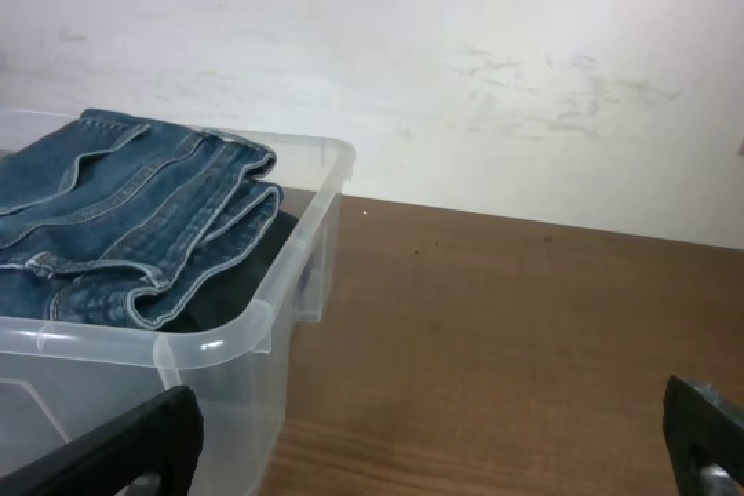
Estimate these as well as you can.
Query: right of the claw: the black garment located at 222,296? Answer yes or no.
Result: No.
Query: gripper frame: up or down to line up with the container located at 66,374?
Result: Down.
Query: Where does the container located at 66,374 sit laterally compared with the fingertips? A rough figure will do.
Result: Left 0.14 m.
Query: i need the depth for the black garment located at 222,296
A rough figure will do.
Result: About 0.26 m.
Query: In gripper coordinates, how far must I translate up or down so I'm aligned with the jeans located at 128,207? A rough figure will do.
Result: Down 0.02 m.
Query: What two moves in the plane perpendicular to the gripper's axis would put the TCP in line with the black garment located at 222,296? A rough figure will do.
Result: Left 0.11 m, down 0.06 m.
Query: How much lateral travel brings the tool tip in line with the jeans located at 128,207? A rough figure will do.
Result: Left 0.18 m.
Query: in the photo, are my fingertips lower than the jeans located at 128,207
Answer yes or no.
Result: Yes.
